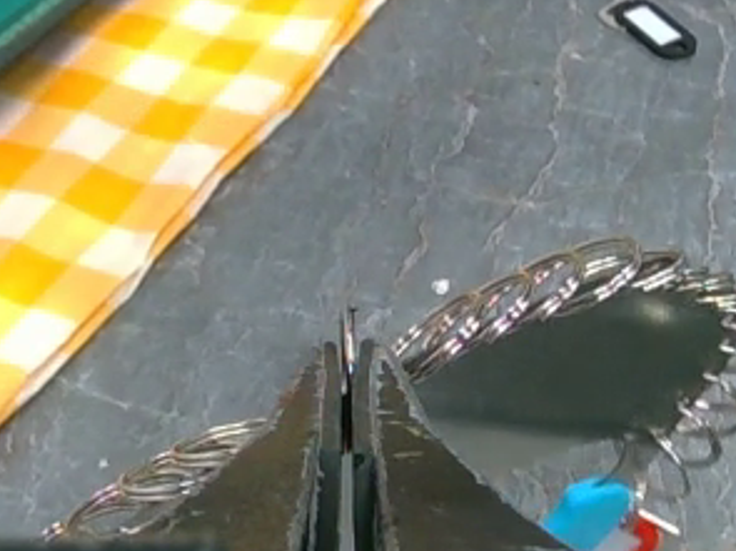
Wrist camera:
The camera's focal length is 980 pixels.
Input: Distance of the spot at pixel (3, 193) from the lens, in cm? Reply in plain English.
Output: Estimated at 39.9 cm.
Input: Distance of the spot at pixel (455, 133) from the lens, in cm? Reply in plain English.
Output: Estimated at 42.4 cm.
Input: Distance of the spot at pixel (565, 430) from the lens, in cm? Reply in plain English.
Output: Estimated at 19.3 cm.
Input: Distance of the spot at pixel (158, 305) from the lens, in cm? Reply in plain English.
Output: Estimated at 36.6 cm.
